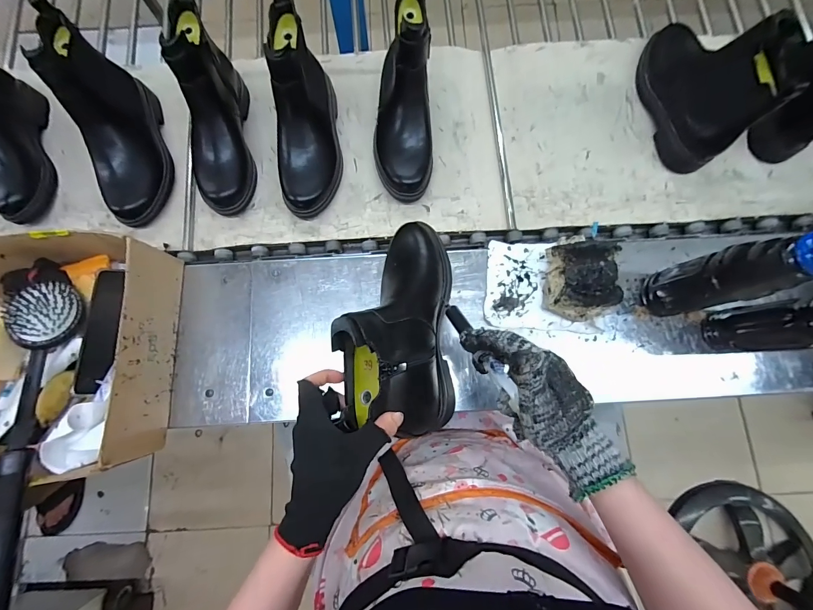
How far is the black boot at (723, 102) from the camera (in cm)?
52.1
